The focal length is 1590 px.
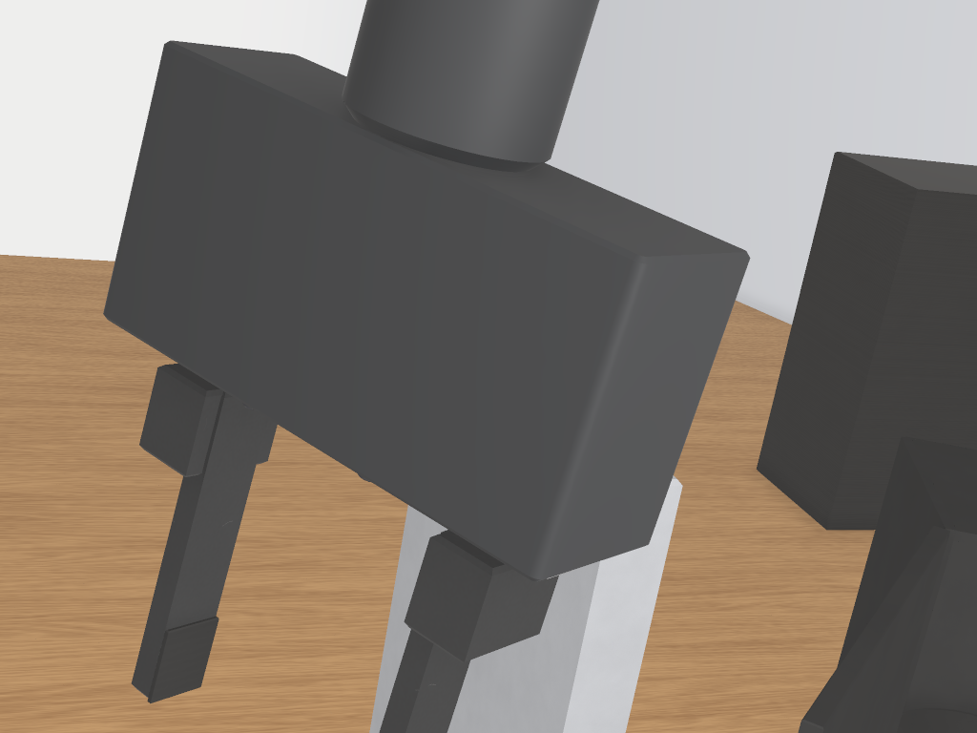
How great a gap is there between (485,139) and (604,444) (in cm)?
6.2

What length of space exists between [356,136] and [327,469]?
2.99 m

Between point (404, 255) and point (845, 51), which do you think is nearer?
point (404, 255)

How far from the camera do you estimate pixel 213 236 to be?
1.089 ft

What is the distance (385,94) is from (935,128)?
172.63 inches

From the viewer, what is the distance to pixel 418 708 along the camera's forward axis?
32.8 centimetres

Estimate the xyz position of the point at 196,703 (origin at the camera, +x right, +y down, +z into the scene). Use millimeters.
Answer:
(-438, 505, 2383)

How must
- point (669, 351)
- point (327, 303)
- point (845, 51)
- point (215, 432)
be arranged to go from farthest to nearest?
1. point (845, 51)
2. point (215, 432)
3. point (327, 303)
4. point (669, 351)

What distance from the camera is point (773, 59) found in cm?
484.6

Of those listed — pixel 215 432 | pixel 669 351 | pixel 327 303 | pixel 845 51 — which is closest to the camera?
pixel 669 351

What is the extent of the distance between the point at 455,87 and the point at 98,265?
4113 mm

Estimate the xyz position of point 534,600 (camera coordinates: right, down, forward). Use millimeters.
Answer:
(9, 48, 323)

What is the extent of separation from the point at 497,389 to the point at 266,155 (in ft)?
0.24

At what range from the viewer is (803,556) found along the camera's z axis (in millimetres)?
3269

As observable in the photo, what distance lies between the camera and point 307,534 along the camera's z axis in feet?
9.76

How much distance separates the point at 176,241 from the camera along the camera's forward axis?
1.111 feet

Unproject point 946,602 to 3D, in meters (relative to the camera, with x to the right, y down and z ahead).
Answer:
(0.431, 0.222, 1.496)

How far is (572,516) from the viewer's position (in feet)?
0.95

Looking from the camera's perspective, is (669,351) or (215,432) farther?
(215,432)

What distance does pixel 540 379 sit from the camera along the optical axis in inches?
11.23

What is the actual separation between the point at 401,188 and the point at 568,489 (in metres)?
0.07

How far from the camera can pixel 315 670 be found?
2.53 metres
